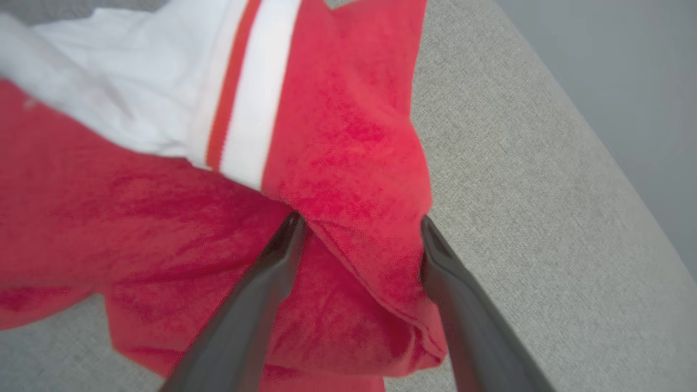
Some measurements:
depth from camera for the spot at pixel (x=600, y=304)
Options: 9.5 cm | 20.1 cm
20.1 cm
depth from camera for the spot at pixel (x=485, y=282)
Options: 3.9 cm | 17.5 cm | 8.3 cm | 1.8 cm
17.5 cm
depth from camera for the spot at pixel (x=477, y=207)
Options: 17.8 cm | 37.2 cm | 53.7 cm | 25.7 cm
17.8 cm
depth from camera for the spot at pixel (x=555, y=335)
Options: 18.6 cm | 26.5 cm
18.6 cm
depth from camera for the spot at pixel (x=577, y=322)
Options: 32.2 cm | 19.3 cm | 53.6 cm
19.3 cm
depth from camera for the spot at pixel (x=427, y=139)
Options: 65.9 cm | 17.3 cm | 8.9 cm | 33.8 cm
17.3 cm
